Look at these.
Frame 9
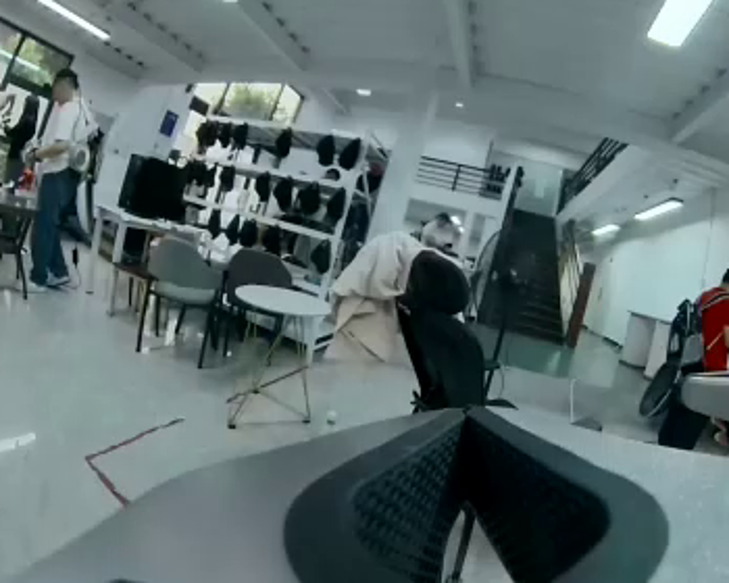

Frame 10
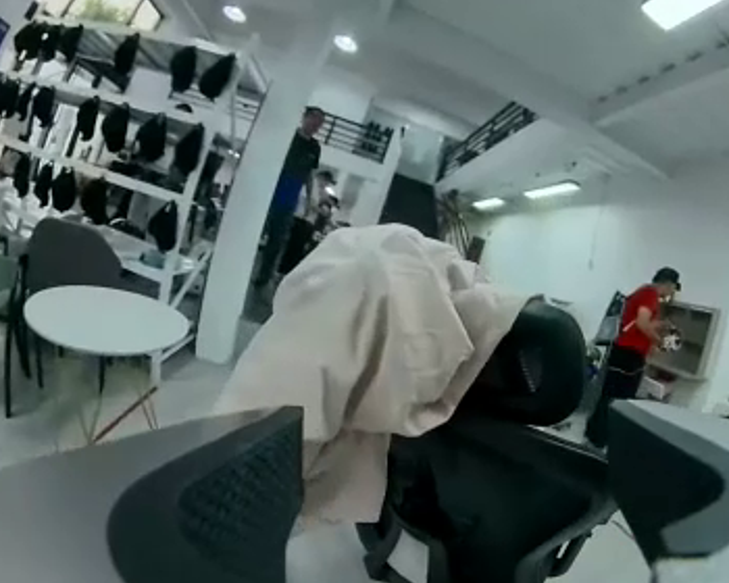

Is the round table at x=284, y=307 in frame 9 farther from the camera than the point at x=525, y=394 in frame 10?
yes
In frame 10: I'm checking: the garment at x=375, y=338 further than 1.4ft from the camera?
no
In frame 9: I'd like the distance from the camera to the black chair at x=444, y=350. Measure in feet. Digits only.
2.6
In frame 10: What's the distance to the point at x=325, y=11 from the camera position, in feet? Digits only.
6.2
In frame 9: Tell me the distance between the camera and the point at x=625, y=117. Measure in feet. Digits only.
6.1
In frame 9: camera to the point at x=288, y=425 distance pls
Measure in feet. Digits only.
5.7
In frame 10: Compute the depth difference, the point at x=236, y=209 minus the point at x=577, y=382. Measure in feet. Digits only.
6.0
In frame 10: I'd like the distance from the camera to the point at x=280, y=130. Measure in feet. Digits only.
6.6
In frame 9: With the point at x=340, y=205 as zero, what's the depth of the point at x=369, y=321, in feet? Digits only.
-5.2
